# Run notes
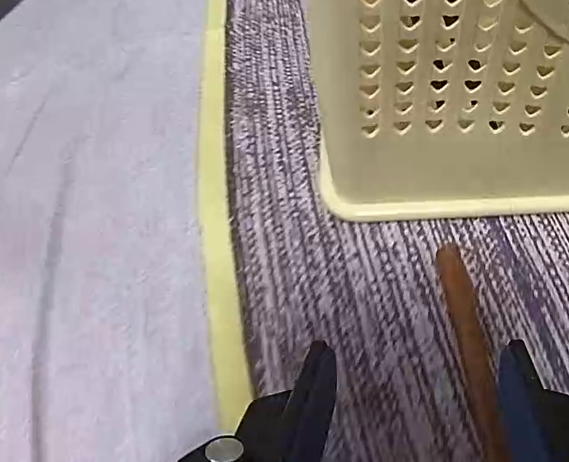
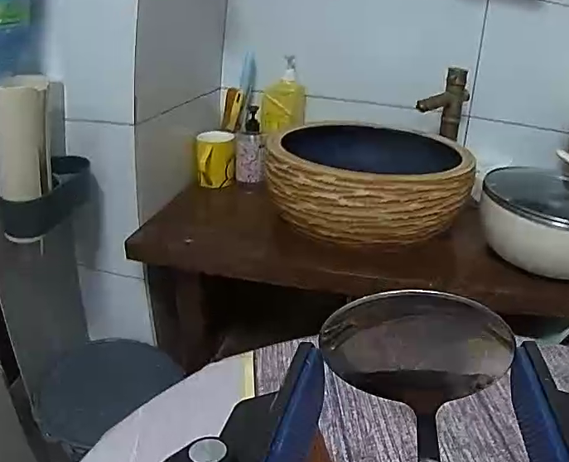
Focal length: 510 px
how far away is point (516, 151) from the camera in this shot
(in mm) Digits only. 1106
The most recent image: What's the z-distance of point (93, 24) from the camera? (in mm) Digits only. 804
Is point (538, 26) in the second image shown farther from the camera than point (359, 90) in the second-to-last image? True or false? True
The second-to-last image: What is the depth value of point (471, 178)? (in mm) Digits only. 152
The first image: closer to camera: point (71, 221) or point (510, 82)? point (510, 82)
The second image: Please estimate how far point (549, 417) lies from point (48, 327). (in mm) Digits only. 1002
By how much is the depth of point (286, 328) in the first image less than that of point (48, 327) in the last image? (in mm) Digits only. 773
